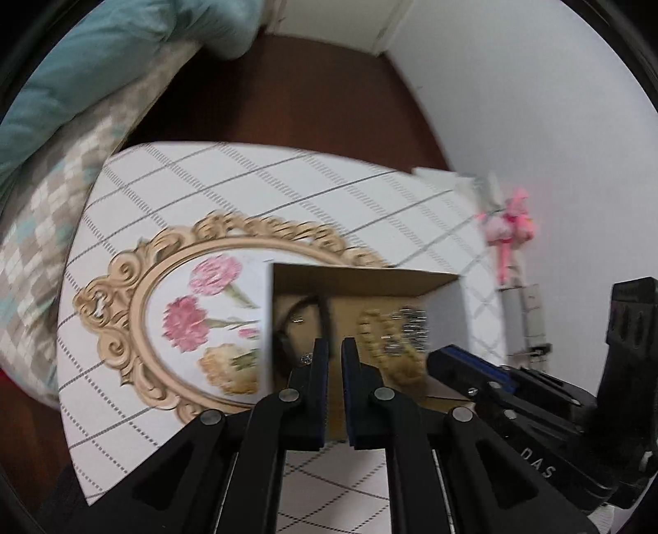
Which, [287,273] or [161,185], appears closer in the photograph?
[287,273]

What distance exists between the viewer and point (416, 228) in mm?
305

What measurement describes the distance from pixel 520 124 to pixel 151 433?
1182 mm

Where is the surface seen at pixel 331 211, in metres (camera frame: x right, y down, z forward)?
(0.000, -0.074, 0.270)

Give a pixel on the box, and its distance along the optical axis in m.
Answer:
(370, 279), 0.205 m

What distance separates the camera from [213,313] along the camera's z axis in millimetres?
202

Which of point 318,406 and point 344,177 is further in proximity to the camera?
point 344,177

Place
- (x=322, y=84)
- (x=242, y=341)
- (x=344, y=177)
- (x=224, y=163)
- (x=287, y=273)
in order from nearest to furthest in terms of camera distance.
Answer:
(x=287, y=273) < (x=242, y=341) < (x=224, y=163) < (x=344, y=177) < (x=322, y=84)

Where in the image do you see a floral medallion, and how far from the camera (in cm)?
(197, 312), 19.7 cm

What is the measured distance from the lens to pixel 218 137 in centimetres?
75.8

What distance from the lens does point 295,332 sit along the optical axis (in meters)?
0.22

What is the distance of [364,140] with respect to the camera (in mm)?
985

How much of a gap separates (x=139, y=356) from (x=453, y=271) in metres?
0.37

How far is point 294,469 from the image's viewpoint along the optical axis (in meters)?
0.18

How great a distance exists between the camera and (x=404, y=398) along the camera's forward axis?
77 mm

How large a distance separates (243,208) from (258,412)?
21.4 cm

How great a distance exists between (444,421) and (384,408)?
0.02 meters

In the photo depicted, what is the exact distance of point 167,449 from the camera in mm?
48

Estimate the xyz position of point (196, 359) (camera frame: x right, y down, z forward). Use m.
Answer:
(-0.115, 0.068, 0.185)
